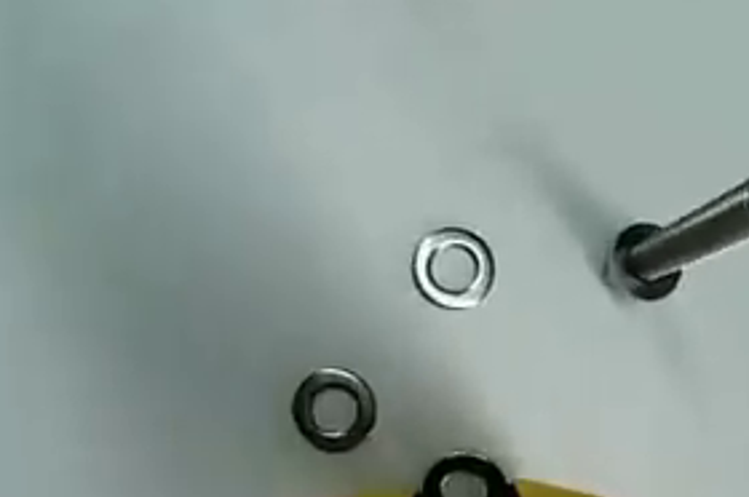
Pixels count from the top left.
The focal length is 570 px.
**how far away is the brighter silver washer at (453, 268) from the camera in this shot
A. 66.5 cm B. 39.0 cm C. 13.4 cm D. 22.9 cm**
C

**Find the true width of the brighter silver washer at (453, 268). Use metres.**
0.019 m.

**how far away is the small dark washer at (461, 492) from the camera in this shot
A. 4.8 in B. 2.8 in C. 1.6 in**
A

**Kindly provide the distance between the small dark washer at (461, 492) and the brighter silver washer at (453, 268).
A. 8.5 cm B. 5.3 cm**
B

